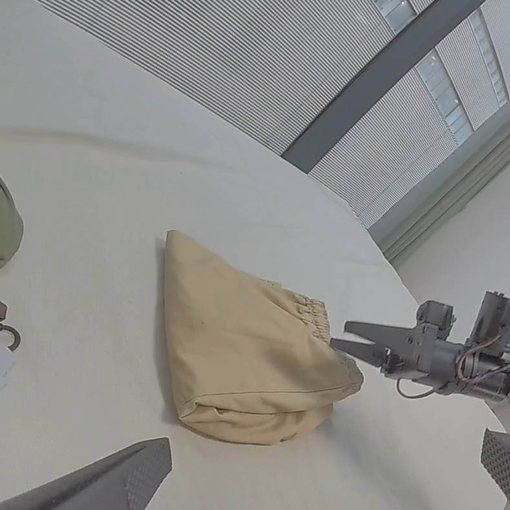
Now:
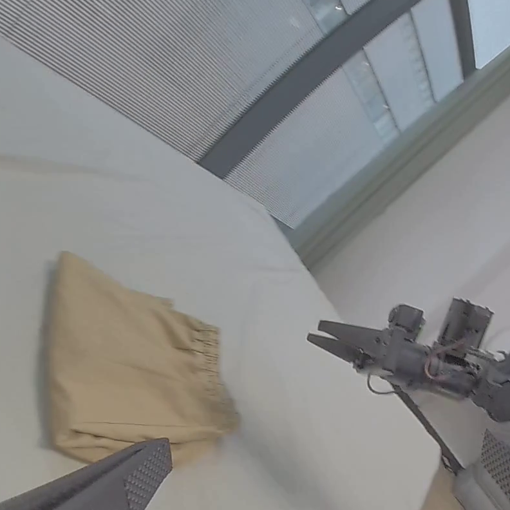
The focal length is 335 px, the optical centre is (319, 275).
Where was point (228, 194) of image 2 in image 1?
[315, 188]
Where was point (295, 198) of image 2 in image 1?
[372, 195]
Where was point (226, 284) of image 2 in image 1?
[321, 273]
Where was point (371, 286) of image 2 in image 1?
[452, 284]
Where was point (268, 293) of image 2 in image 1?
[357, 285]
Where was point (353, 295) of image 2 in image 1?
[431, 294]
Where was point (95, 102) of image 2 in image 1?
[183, 99]
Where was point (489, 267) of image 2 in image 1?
out of view
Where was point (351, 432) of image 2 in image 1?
[440, 426]
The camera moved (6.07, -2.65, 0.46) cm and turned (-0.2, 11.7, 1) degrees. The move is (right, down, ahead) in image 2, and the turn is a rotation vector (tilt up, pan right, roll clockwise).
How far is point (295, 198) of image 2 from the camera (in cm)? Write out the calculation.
In image 1: (372, 195)
Lens distortion: small
Without the rotation = (372, 195) rotated by (0.2, -11.7, -1) degrees = (302, 194)
Disparity in x = 302 - 295 = 7 px, too small to triangulate
Estimated depth ≈ 194.3 cm
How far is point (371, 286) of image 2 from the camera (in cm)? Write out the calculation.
In image 1: (452, 284)
Lens distortion: too large to triangulate
Estimated depth ≈ 227.2 cm
